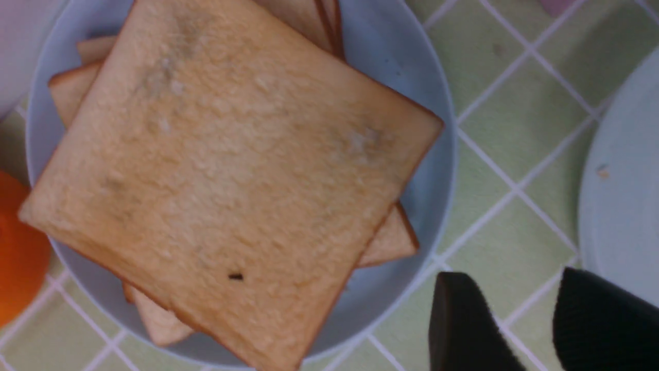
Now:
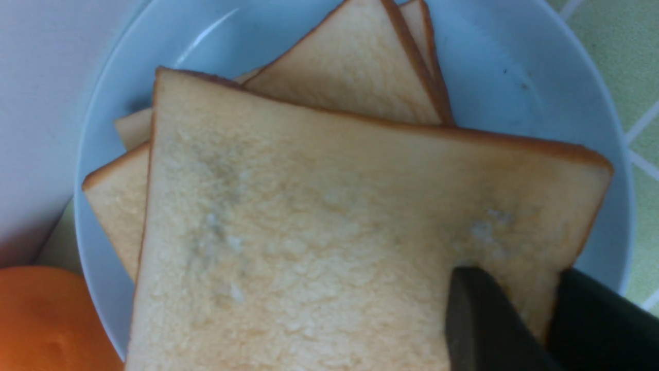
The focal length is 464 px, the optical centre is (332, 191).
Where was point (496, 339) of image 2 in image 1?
on the gripper
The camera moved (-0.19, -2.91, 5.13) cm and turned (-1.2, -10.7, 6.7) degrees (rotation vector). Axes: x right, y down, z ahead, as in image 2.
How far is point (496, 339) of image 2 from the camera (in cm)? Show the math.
Match in image 1: it moves with the camera, so can't triangulate
Depth: about 8.6 cm
